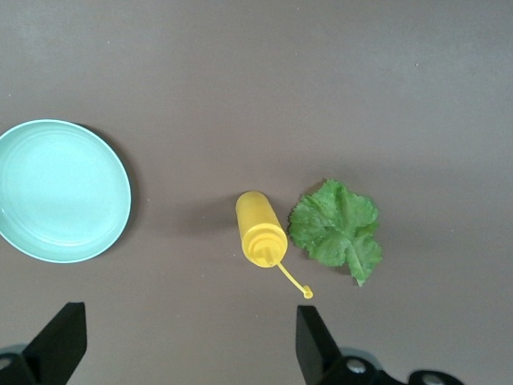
Question: If this image were spun half a turn, would the gripper appear right of the green lettuce leaf?
Answer: yes

Question: If the green lettuce leaf were dragged vertically to the bottom of the photo, would the bottom-left quarter contain it?
Answer: no

